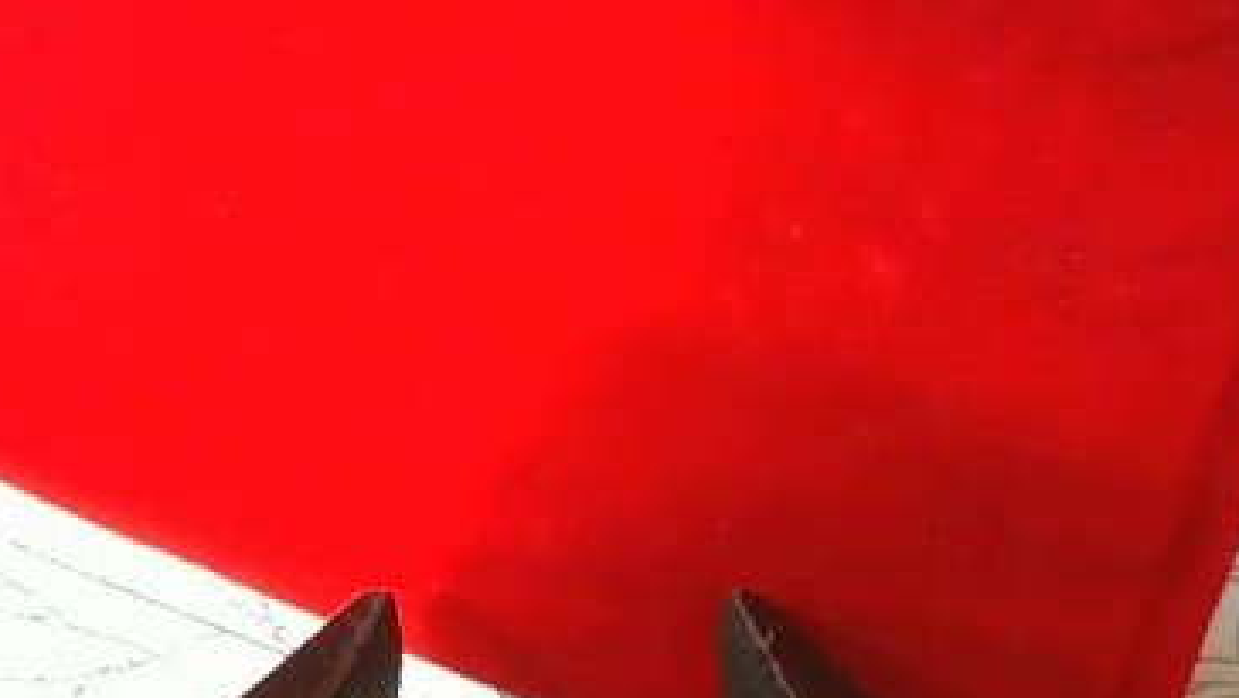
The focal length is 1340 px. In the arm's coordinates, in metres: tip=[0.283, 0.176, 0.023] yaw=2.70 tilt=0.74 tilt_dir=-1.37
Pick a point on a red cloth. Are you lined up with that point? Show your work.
Red cloth: at (542, 127)
Going straight down, the gripper lands at: (605, 587)
Offset right in the image ≈ -0.007 m
Offset up in the image ≈ 0.053 m
Image right, in the arm's axes = (cos(yaw), sin(yaw)) = (cos(2.70), sin(2.70)) = (-0.904, 0.427)
Image up, in the arm's axes = (-sin(yaw), cos(yaw)) = (-0.427, -0.904)
Move = offset right * image right + offset up * image up = -0.007 * (-0.904, 0.427) + 0.053 * (-0.427, -0.904) = (-0.016, -0.051) m
New position = tip + move = (0.283, 0.176) + (-0.016, -0.051) = (0.267, 0.125) m
Distance to move = sqrt((-0.016)^2 + (-0.051)^2) = 0.053 m
Lined up (within 0.02 m)? 0.053 >= 0.02, so no
